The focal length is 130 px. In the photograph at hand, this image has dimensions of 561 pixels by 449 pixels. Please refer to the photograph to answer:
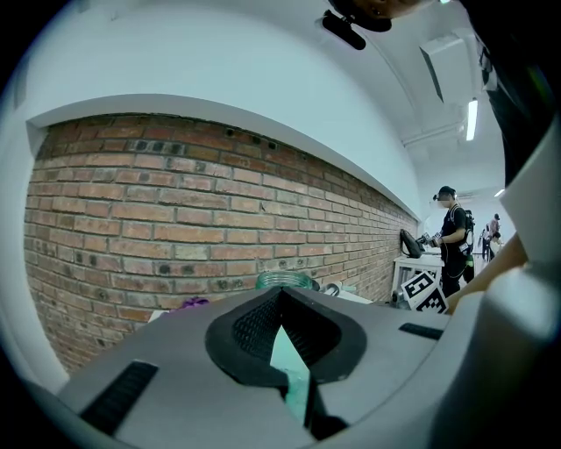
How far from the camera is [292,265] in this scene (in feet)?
1.866

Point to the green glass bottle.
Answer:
(283, 279)

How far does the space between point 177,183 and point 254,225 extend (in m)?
0.309

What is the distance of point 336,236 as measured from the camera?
0.726m

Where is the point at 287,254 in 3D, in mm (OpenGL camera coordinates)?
(32, -133, -558)

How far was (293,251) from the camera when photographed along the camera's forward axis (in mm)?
574

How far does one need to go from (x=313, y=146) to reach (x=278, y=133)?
0.167 meters

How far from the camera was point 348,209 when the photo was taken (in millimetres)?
802

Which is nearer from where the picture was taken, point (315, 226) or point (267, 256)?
point (267, 256)

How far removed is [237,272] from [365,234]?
0.927 m

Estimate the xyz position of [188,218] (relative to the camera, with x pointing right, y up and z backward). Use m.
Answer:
(-0.297, 0.016, -0.382)

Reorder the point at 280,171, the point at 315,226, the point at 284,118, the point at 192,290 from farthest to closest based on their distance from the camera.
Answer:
the point at 315,226, the point at 280,171, the point at 284,118, the point at 192,290

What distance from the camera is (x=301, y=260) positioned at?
59.5 cm

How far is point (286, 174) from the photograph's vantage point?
0.577m

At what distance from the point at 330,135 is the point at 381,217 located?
1006 millimetres

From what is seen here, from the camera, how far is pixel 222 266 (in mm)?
427

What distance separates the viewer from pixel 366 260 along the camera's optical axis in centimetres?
91.2

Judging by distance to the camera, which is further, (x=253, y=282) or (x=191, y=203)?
(x=253, y=282)
